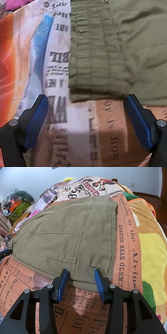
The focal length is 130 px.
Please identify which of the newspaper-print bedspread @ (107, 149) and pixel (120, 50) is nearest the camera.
newspaper-print bedspread @ (107, 149)
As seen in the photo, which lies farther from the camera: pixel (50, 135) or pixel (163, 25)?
pixel (163, 25)
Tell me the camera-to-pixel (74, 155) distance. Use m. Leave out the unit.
0.108
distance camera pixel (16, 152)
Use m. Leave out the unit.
0.056
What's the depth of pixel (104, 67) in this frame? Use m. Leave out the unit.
0.124
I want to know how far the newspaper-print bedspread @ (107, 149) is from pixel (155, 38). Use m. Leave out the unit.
0.136
